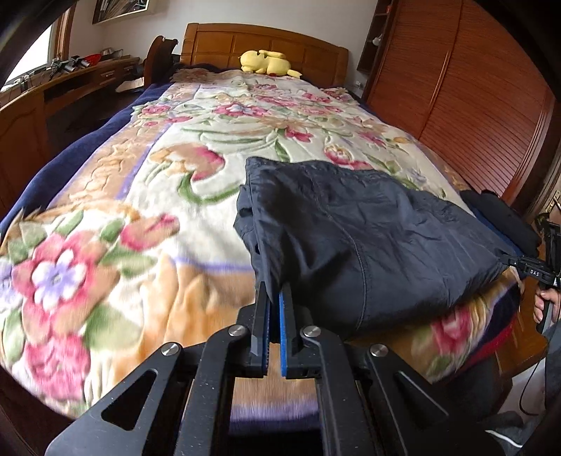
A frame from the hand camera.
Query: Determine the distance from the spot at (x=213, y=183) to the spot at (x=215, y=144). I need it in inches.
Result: 6 inches
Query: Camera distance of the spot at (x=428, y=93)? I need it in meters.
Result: 0.82 meters
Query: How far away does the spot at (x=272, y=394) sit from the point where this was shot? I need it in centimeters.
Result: 13 centimeters
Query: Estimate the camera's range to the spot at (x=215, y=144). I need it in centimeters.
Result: 43 centimeters
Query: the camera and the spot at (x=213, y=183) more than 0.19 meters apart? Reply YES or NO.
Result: YES
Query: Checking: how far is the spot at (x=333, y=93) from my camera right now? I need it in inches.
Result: 54 inches
